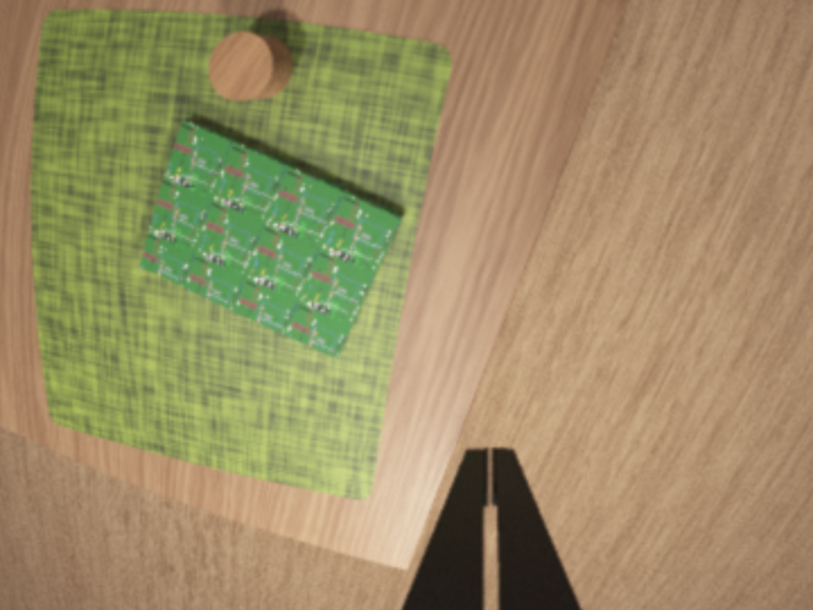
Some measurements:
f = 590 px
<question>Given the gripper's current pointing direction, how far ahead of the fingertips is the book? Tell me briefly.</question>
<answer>Around 31.1 cm forward.</answer>
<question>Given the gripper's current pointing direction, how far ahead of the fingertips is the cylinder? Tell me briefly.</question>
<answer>Around 27.0 cm forward.</answer>
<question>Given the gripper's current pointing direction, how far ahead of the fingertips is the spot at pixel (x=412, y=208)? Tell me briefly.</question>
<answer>Around 32.8 cm forward.</answer>
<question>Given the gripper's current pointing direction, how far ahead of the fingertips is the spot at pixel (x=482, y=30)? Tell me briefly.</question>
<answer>Around 32.6 cm forward.</answer>
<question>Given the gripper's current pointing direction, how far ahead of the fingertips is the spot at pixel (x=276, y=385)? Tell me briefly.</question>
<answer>Around 33.0 cm forward.</answer>
